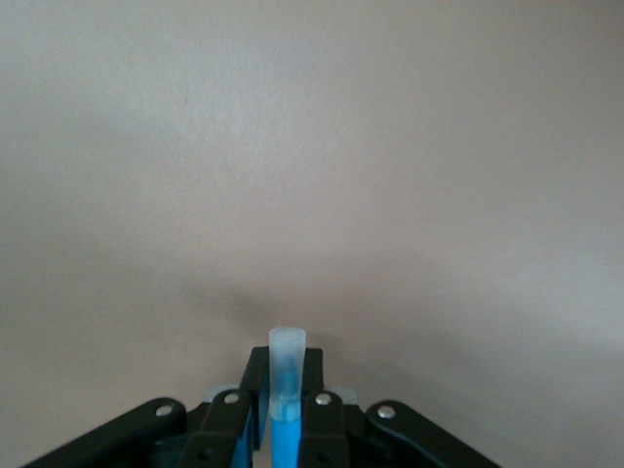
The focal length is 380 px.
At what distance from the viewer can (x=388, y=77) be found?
180mm

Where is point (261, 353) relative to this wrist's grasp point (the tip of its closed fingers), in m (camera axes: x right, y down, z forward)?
(-0.010, -0.012, -0.012)

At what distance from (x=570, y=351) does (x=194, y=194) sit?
0.664ft

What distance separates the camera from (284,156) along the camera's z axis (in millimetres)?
185

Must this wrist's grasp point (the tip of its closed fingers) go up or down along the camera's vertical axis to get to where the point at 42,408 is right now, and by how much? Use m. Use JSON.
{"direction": "down", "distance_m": 0.032}

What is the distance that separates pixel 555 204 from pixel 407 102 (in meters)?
0.09

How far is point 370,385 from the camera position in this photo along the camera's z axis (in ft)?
0.62

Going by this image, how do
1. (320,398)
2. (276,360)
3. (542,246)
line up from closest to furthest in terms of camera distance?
(320,398), (276,360), (542,246)

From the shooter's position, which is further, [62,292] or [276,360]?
[62,292]

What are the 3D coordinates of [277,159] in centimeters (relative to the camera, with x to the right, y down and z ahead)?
(-1.8, -3.7, 18.5)

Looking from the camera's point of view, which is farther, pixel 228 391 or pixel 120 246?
pixel 120 246

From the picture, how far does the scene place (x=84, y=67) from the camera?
18.7cm

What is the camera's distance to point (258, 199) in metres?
0.19

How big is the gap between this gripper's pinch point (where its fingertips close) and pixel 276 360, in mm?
11

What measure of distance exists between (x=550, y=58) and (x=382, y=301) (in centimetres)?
14.1

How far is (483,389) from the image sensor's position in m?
0.19

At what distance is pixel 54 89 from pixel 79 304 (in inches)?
4.33

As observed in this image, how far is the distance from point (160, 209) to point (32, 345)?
10.1 cm

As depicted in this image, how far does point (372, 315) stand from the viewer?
188mm

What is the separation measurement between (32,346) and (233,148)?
0.15 meters

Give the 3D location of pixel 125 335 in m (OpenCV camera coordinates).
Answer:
(-0.098, 0.052, 0.194)

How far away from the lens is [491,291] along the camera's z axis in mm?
185

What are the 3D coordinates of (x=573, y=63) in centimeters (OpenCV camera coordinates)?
(12.2, -8.1, 17.6)

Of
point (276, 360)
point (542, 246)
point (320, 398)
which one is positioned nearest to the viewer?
point (320, 398)

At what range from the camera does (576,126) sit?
178mm

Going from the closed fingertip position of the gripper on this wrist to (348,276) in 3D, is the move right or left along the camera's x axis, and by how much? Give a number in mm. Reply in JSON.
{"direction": "right", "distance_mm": 28}
